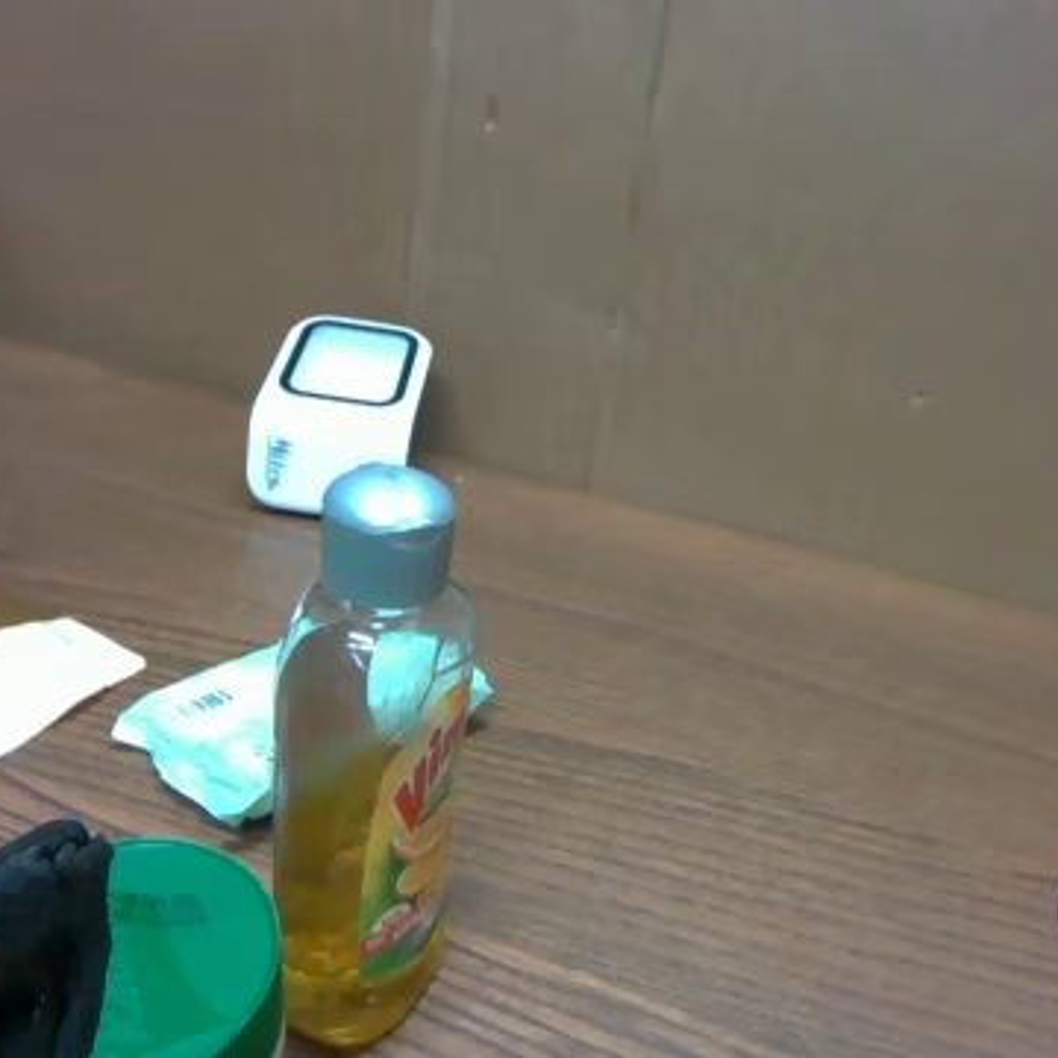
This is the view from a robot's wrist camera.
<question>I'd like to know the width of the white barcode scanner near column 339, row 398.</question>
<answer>about 9.0cm</answer>
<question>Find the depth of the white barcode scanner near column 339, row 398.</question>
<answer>about 54.9cm</answer>
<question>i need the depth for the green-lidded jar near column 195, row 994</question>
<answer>about 18.7cm</answer>
